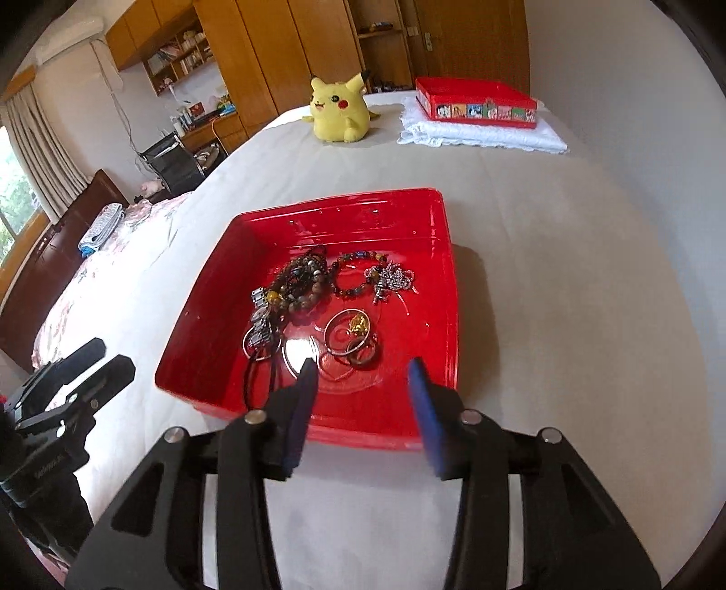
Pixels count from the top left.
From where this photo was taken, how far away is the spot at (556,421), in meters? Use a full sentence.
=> The spot at (556,421) appears at a camera distance of 0.168 meters.
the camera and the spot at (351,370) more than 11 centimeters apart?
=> Yep
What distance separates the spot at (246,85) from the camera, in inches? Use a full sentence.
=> The z-distance from the camera to the spot at (246,85) is 61.4 inches.
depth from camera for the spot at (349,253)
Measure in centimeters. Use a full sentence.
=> Along the camera's viewing axis, the spot at (349,253) is 32.3 centimeters out.
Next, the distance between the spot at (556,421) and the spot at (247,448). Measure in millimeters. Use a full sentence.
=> From the spot at (556,421) to the spot at (247,448) it is 222 millimeters.
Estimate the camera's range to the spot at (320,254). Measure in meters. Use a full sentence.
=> Seen from the camera, the spot at (320,254) lies at a depth of 0.323 meters.
